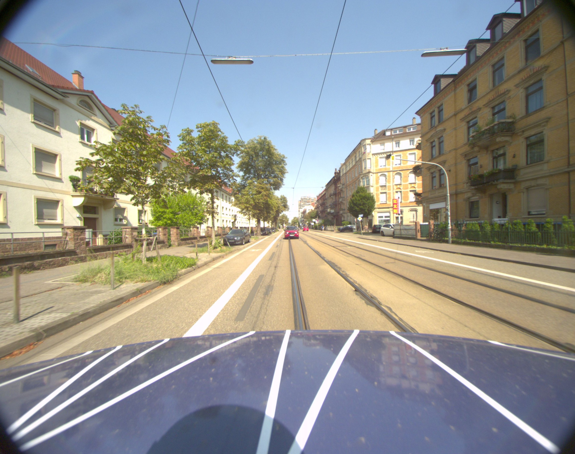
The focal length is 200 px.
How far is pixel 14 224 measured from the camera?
35.9ft

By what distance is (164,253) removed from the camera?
41.5 ft

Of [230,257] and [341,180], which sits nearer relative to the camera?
[230,257]

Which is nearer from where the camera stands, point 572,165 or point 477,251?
point 477,251

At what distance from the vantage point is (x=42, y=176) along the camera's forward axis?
12204 millimetres

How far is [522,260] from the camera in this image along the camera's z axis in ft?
26.5

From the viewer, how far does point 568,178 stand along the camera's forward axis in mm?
12389

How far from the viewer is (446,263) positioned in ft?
26.0

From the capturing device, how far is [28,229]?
11.5 m

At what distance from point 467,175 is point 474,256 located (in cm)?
1463

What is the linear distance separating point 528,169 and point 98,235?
106ft

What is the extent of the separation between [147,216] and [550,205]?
33.0 meters

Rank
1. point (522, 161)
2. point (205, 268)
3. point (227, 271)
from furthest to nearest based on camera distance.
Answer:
point (522, 161) → point (205, 268) → point (227, 271)

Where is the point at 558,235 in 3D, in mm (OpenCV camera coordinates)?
(11229, 253, 8400)

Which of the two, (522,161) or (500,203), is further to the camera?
(500,203)

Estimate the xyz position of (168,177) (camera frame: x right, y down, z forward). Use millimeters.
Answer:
(-4121, -1758, 6906)

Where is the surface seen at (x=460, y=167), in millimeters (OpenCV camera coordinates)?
(17051, -6165, 20049)

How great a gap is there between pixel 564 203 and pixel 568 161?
2541 millimetres

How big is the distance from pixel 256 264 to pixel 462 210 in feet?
71.6

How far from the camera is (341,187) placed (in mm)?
60462

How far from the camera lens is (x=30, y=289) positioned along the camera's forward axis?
5464 mm

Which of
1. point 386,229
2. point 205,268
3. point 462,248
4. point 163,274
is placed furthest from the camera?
point 386,229

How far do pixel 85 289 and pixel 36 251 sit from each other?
37.1ft
